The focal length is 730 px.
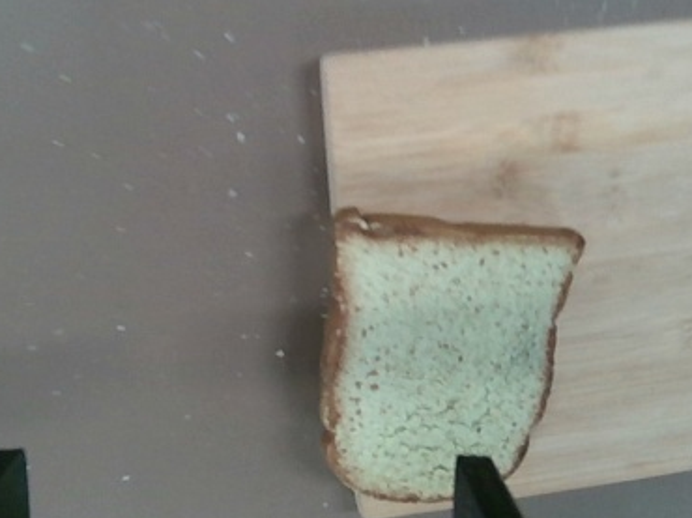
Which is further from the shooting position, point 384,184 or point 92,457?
point 92,457

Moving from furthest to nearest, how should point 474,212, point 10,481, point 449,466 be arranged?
1. point 449,466
2. point 474,212
3. point 10,481

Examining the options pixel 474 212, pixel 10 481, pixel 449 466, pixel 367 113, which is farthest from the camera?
pixel 449 466

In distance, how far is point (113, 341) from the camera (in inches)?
13.64

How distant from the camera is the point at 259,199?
33.7 cm

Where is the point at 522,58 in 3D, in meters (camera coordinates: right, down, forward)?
(0.078, -0.089, 0.323)

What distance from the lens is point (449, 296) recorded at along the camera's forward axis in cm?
33.5

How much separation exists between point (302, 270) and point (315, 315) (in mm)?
25

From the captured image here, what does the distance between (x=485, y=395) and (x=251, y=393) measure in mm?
115

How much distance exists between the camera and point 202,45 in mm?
310

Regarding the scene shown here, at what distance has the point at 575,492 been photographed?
1.372 feet

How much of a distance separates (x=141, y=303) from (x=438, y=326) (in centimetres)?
14.0

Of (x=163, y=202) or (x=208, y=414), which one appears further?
(x=208, y=414)

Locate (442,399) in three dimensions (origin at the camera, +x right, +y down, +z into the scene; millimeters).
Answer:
(45, 66, 353)

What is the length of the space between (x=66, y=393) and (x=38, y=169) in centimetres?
11.2

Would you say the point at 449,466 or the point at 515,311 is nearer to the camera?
the point at 515,311

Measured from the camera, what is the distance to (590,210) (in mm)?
352

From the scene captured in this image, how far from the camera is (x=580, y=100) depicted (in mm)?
333

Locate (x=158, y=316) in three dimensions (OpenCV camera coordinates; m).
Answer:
(-0.091, 0.028, 0.347)

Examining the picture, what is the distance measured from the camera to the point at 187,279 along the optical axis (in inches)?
13.52

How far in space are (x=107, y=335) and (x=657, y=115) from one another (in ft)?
0.917

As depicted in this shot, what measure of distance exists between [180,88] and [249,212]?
6.5cm

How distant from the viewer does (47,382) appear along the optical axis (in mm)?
347
